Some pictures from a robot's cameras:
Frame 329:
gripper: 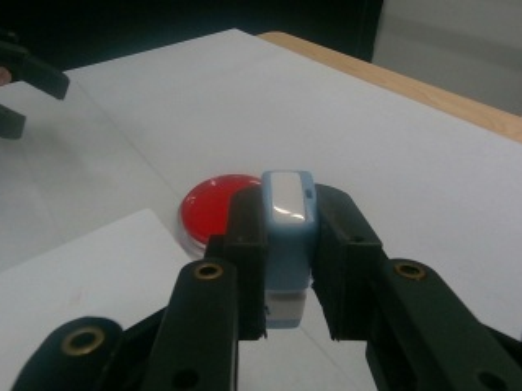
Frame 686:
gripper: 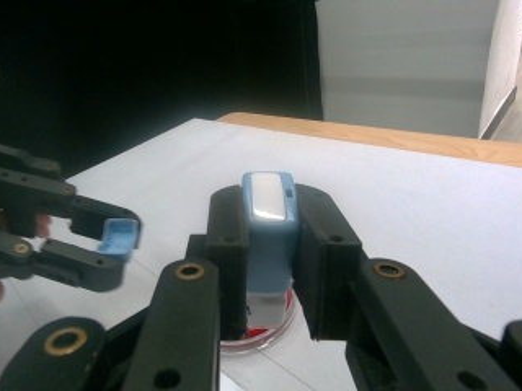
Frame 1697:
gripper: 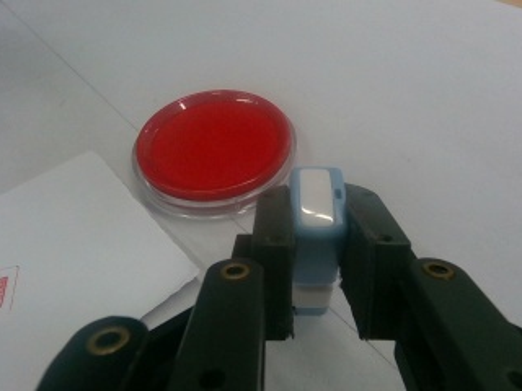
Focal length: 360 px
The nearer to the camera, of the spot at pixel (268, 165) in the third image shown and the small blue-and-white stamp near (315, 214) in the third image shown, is the small blue-and-white stamp near (315, 214) in the third image shown.
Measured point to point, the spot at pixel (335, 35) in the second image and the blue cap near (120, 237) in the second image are 174.4 cm apart.
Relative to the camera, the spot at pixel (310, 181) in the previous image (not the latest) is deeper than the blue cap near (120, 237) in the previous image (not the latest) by 21.6 cm.
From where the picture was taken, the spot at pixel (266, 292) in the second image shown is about 9.9 cm away.
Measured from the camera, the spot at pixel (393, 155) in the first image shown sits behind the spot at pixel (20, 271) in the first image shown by 9.8 cm.
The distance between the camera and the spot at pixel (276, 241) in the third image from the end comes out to 9.0 cm.
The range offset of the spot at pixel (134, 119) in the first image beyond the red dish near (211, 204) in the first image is 12.5 cm.
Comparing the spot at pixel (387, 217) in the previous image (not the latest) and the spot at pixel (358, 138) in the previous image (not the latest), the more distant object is the spot at pixel (358, 138) in the previous image (not the latest).
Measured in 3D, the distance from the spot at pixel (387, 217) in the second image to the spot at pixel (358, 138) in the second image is 22.0 cm.
